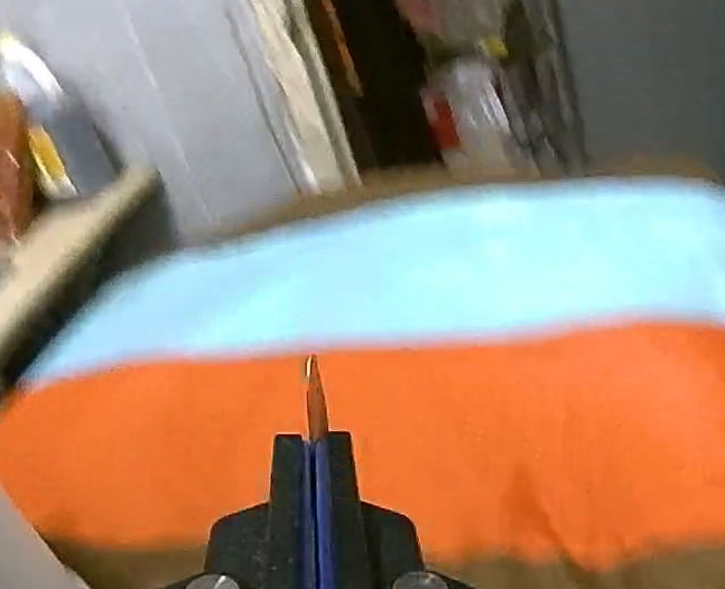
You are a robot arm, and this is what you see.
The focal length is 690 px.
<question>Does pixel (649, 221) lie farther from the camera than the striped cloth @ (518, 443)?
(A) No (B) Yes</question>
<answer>B</answer>
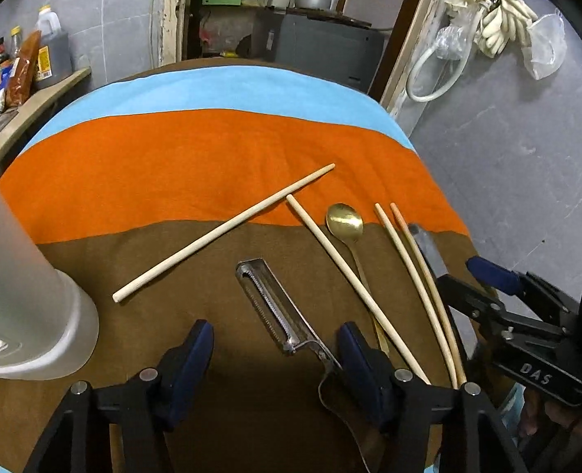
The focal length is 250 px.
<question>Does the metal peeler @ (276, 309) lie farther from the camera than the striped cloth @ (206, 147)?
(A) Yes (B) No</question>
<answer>B</answer>
